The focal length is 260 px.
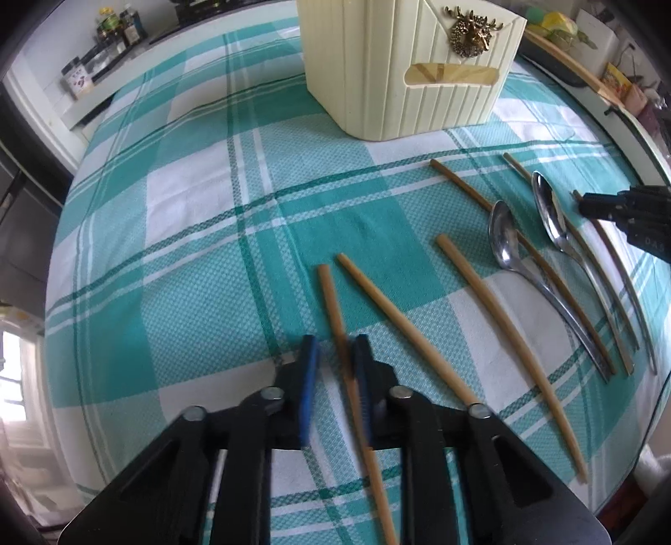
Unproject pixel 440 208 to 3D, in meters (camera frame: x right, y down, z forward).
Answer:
(0.069, -0.045, 0.154)

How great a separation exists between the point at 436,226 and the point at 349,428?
4.95 inches

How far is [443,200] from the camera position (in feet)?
0.512

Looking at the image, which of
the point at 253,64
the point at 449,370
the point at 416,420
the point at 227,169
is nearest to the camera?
the point at 416,420

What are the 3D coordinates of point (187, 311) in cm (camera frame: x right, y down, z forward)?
(-8.7, 2.0, 13.6)

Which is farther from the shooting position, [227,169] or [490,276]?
[227,169]

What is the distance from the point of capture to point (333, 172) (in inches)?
6.55

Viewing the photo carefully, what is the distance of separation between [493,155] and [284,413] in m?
0.234

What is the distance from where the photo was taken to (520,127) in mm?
191

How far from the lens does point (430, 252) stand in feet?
0.470

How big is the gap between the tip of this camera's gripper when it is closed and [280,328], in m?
0.029

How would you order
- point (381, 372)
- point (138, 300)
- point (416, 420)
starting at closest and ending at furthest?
point (416, 420), point (381, 372), point (138, 300)

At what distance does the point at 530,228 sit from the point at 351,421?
0.578 feet

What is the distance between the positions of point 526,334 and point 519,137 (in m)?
0.203

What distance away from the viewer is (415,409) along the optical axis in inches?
2.71

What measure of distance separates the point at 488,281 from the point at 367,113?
13.6cm

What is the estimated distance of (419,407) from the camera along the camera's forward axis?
7.0cm

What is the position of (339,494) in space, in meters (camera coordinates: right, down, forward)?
(0.003, 0.111, 0.098)

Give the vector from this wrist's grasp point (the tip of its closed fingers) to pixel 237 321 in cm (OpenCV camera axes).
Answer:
(-5.2, -1.1, 0.3)

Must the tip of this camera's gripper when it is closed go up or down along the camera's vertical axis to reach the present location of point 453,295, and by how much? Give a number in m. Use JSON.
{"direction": "up", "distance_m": 0.025}

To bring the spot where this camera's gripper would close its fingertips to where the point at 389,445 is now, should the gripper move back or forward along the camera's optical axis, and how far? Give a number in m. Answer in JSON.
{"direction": "back", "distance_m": 0.065}

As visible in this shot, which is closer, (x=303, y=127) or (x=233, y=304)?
(x=233, y=304)

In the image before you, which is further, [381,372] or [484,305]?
[484,305]

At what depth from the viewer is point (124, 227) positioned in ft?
0.529

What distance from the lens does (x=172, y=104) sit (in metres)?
0.228

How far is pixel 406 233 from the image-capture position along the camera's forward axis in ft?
0.486

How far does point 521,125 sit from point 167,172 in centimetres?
36.0
